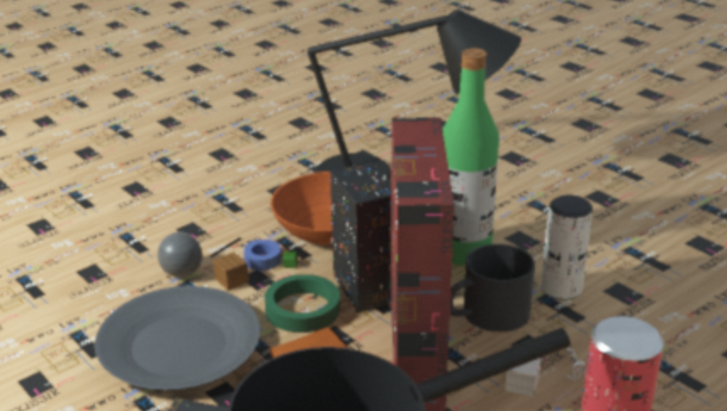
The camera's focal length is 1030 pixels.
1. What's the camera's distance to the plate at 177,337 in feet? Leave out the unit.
4.3
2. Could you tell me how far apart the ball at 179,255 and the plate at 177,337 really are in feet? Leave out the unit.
0.4
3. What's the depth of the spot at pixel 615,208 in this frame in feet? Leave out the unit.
5.2
